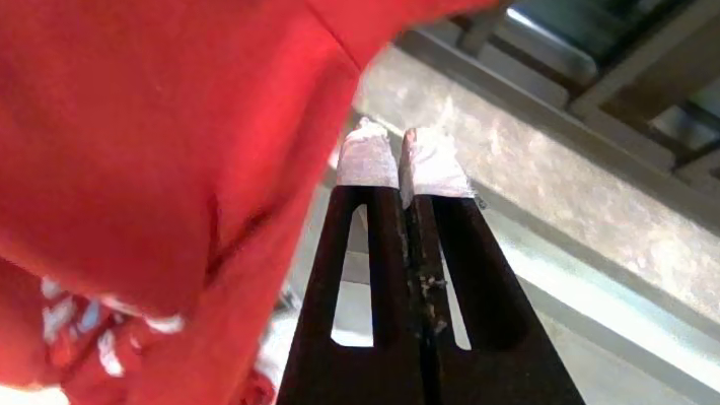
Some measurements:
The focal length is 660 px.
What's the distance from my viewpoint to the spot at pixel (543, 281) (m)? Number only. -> 0.905
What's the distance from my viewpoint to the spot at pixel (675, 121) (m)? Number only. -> 0.725
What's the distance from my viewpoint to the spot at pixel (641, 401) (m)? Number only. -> 0.977
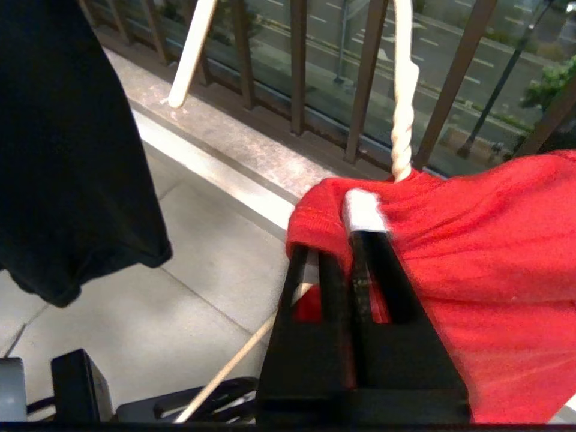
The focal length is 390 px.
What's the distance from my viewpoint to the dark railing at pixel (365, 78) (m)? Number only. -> 0.602
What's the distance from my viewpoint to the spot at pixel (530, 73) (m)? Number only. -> 0.477
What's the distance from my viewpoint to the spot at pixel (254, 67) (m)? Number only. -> 0.803
